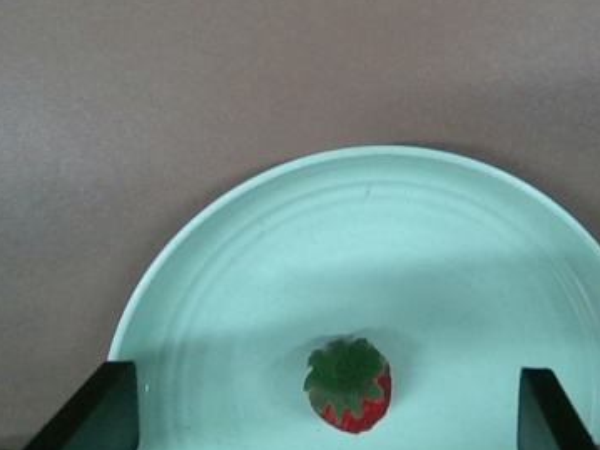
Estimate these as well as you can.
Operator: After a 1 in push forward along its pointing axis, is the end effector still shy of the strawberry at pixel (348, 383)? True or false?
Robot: True.
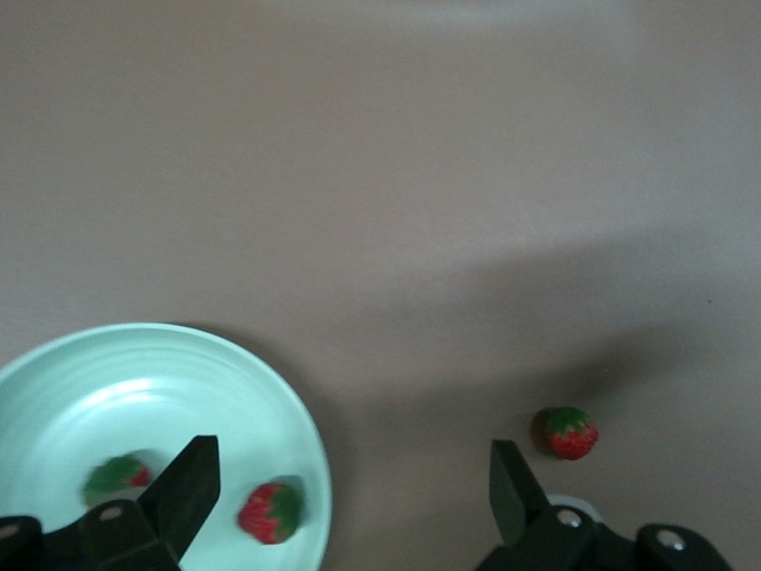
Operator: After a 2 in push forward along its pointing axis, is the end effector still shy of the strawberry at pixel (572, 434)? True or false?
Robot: True.
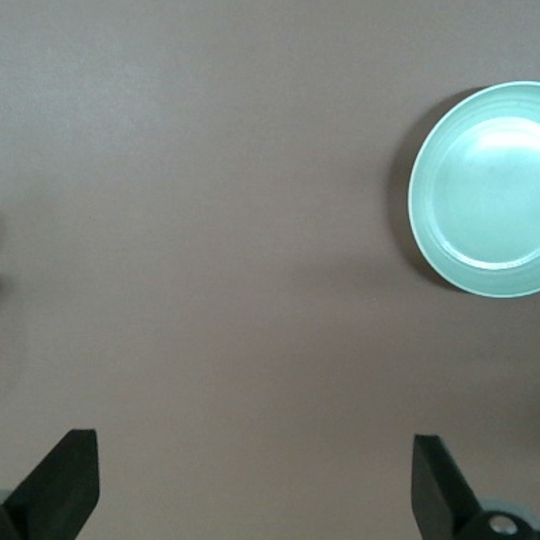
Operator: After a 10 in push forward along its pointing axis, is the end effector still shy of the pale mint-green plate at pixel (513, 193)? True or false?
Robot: True.
